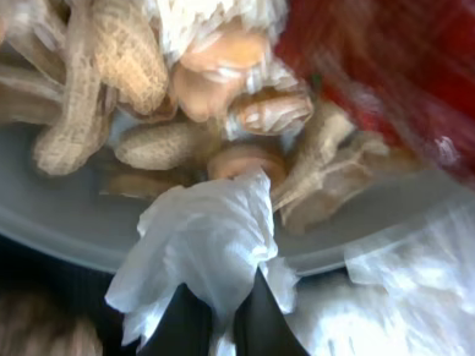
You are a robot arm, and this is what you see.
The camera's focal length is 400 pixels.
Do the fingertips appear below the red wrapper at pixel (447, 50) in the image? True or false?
True.
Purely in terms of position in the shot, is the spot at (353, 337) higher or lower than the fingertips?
Lower.
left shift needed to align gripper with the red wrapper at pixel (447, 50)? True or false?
False.
